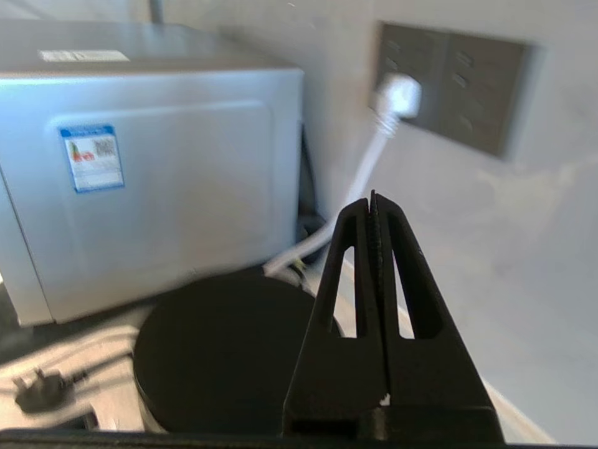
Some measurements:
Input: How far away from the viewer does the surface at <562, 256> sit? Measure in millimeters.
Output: 292 millimeters.
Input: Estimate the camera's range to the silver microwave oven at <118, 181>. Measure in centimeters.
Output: 42.1 centimeters.
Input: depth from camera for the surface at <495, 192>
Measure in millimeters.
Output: 331 millimeters.
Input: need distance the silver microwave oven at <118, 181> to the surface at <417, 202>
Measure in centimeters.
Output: 30.6 centimeters.
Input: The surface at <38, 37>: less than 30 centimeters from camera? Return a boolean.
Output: False
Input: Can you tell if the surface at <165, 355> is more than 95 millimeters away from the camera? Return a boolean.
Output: True
